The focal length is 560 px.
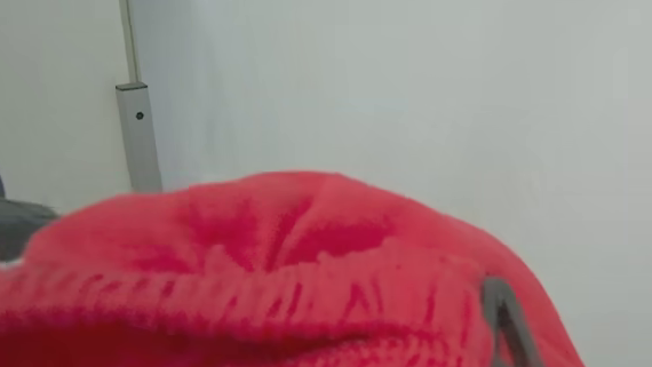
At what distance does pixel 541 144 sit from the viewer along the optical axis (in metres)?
0.49

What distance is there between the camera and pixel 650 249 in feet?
1.42

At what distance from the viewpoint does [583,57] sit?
44.5 centimetres

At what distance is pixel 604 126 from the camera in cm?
44.2

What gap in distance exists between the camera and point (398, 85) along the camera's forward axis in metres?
0.59

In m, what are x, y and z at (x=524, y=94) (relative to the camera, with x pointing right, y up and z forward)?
(0.174, 0.083, 0.492)

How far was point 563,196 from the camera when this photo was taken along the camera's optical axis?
48.2cm

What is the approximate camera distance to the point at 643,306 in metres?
0.45

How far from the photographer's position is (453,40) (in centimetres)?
53.5

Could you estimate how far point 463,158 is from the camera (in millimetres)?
553
